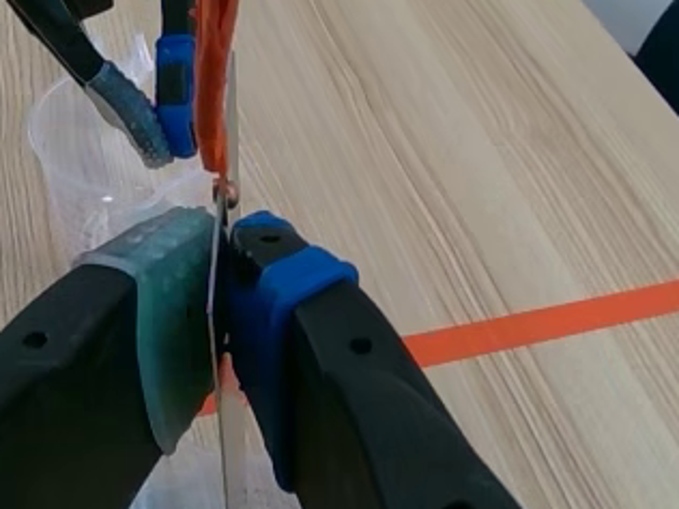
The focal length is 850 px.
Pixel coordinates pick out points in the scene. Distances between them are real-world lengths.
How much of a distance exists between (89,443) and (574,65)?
58.6cm

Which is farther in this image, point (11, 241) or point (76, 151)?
point (11, 241)

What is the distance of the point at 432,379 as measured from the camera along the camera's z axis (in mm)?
436

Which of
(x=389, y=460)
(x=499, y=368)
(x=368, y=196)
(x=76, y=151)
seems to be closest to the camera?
(x=389, y=460)

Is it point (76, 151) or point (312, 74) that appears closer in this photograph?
point (76, 151)

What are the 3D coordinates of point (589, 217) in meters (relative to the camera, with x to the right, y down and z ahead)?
(0.154, -0.023, 0.523)

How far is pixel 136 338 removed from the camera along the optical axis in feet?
0.328

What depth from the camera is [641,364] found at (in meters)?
0.461

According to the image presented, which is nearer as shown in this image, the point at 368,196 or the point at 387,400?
the point at 387,400

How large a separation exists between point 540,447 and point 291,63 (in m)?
0.304

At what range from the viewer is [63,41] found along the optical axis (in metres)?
0.233

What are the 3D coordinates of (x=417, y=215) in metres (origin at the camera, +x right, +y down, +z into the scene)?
(0.046, -0.023, 0.505)

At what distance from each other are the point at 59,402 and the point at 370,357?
0.032m

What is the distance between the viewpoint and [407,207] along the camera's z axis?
1.665 feet

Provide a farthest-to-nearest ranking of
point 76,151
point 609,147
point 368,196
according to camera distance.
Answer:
1. point 609,147
2. point 368,196
3. point 76,151

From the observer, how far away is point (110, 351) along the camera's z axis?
0.093 meters

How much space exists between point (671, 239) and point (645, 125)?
103 millimetres

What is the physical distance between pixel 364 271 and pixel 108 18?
0.879 feet

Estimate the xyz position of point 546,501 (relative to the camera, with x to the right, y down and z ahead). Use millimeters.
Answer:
(98, 117, 405)

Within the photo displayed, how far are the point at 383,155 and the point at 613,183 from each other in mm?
150

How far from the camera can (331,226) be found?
49.1 centimetres

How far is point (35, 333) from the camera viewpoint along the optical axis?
88 mm

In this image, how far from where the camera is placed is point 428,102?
57.1 centimetres
